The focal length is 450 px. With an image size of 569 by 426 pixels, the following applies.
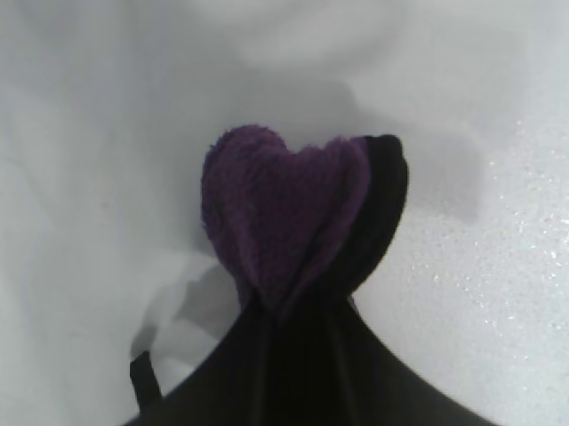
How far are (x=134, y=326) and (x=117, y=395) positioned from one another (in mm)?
35

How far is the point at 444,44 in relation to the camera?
0.131 meters

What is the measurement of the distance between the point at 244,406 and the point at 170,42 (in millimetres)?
114

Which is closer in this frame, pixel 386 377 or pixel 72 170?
pixel 386 377

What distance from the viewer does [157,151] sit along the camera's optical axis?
15.3 cm

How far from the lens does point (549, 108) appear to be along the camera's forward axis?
13.1cm

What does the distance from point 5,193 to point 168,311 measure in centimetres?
7.2

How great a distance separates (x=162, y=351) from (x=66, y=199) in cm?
6.8

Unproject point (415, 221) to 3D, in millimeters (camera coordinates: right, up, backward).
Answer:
(41, -6, -144)

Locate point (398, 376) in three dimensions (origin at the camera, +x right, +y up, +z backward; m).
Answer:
(0.019, -0.029, -0.076)

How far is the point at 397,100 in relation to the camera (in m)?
0.137

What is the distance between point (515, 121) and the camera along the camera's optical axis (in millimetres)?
133

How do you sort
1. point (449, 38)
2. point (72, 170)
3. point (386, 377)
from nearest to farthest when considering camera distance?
point (386, 377) < point (449, 38) < point (72, 170)

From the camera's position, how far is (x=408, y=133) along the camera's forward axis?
13.9 centimetres

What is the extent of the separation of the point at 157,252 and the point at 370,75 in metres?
0.095

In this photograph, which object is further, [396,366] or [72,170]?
[72,170]

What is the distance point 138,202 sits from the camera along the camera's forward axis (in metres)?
0.159

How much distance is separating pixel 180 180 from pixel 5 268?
8.2cm

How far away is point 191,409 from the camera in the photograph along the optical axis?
67 millimetres

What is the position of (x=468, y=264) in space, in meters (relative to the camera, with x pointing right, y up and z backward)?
(0.057, -0.019, -0.145)

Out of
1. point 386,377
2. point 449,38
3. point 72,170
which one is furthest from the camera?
point 72,170

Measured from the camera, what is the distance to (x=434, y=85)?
13.4 centimetres
